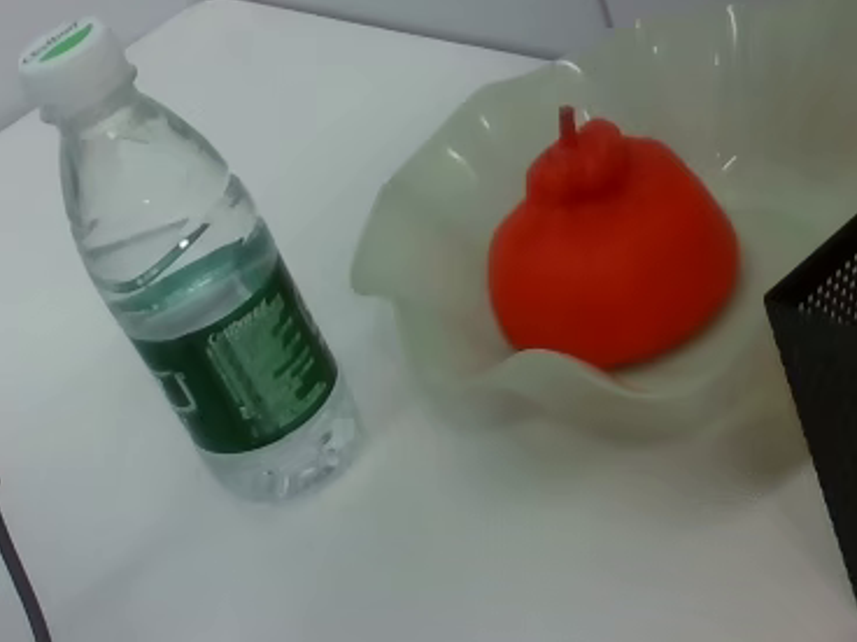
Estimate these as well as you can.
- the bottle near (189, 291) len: 17.8cm.
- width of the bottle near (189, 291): 5.9cm.
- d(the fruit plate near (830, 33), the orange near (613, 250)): 12.3cm.
